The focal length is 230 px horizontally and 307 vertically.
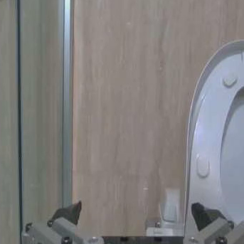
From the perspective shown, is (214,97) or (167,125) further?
(167,125)

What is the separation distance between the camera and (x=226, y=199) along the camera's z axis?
2.173 feet

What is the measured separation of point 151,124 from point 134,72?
0.177 meters

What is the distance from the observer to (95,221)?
0.980 metres

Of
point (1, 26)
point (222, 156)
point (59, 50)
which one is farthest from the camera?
point (59, 50)

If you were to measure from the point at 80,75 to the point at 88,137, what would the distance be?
193 millimetres

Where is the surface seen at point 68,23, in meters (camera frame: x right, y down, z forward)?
(-0.209, -0.286, 0.915)

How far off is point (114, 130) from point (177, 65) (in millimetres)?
326

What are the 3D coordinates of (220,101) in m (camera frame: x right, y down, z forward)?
(0.280, -0.044, 0.648)

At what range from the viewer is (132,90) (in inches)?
37.70

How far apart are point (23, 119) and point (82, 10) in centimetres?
46.9

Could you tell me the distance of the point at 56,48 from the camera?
2.947ft

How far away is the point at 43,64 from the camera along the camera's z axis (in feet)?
2.652

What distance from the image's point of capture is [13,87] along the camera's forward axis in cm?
61.3

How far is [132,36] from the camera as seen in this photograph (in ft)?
3.085

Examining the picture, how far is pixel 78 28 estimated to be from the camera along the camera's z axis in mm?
947

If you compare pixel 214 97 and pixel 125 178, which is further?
pixel 125 178
